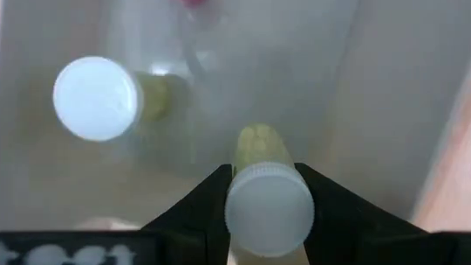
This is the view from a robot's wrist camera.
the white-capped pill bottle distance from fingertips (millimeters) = 30
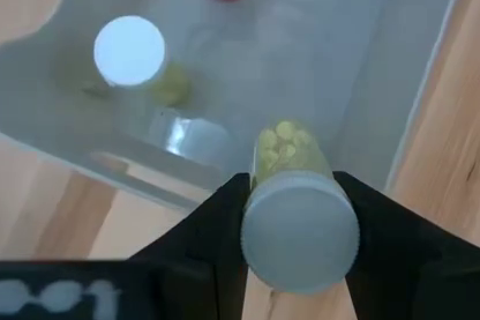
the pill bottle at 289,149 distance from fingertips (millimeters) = 13
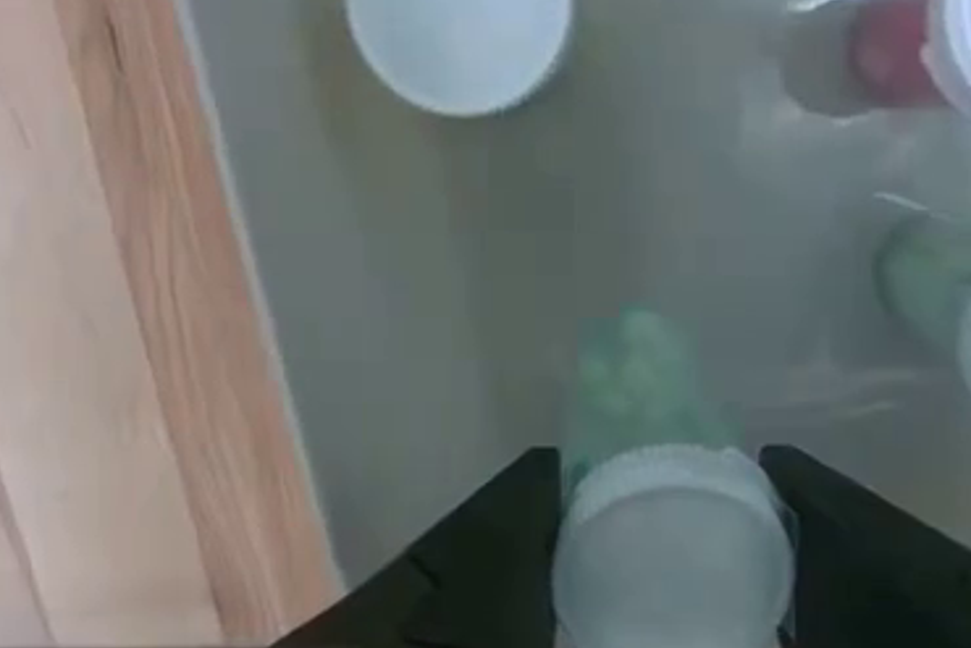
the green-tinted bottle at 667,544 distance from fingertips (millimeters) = 23
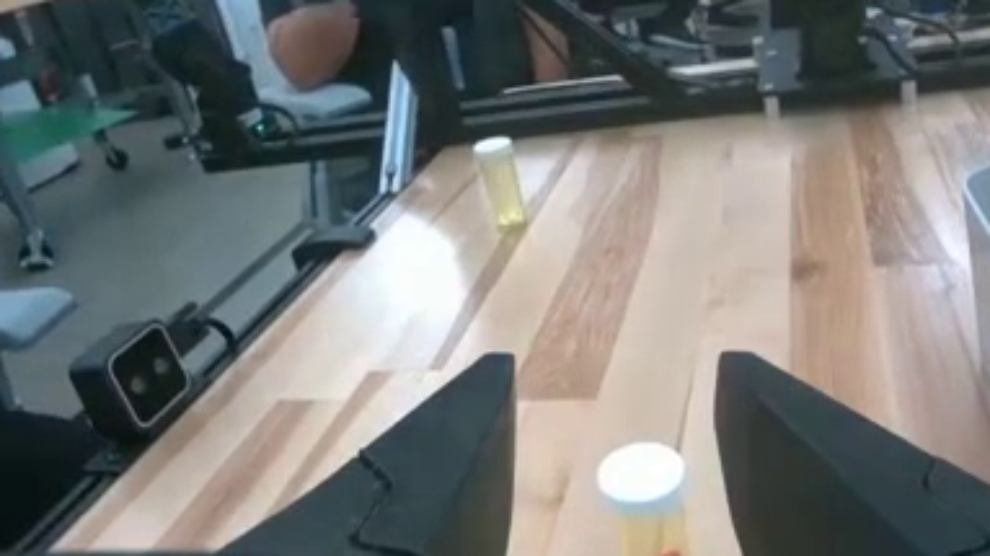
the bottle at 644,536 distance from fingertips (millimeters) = 167
